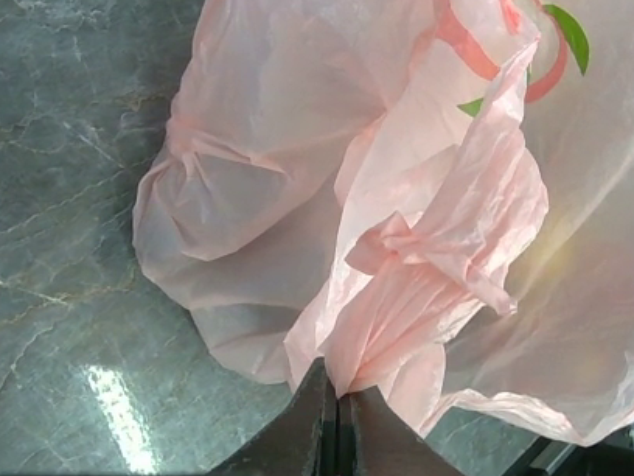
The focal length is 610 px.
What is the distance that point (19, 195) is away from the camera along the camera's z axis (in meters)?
0.30

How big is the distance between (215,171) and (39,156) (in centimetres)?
9.5

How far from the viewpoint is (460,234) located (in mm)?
129

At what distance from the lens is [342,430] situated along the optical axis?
102 millimetres

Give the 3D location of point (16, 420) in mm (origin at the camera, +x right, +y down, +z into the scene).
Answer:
(-144, 87, 290)

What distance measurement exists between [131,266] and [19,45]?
0.388ft

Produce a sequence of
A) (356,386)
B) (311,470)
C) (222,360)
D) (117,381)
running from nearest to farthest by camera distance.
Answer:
(311,470), (356,386), (117,381), (222,360)

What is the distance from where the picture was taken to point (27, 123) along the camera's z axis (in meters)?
0.30

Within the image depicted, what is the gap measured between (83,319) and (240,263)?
0.09 metres

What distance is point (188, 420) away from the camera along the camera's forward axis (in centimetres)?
34.6

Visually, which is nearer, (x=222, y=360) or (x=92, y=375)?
(x=92, y=375)

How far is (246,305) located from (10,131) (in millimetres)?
141

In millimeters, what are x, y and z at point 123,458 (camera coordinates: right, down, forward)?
(-104, 118, 320)

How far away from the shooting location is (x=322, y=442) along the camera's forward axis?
0.09 meters

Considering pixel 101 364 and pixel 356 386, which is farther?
pixel 101 364

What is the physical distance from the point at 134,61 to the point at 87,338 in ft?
0.49

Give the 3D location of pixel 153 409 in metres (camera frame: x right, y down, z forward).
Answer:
(-0.090, 0.095, 0.333)

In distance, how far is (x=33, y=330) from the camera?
0.30m

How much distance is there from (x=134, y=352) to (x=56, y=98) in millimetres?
135

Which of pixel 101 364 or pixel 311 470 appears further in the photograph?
pixel 101 364

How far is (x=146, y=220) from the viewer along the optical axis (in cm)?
30.6

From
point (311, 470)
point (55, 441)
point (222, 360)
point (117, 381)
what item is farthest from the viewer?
point (222, 360)

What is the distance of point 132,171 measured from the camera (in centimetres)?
33.6
